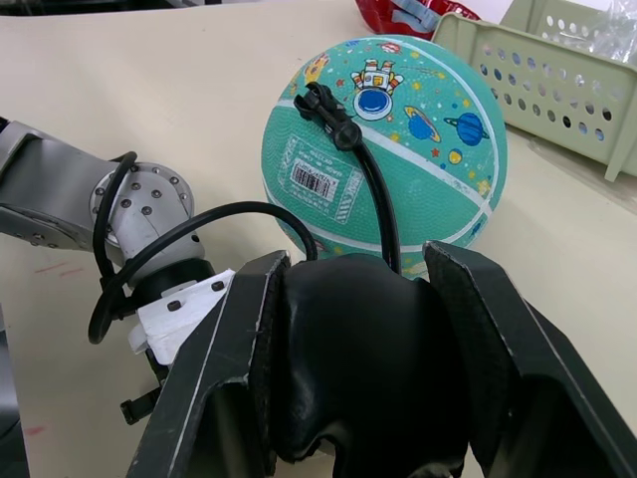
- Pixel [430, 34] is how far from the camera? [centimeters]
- 62.4 centimeters
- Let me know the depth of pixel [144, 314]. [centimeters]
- 17.2 centimeters
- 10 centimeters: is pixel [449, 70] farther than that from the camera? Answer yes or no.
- yes
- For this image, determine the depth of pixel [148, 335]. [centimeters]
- 16.1 centimeters
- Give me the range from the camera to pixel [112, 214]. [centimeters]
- 22.0 centimeters
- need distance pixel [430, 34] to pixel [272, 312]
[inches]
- 26.5 inches
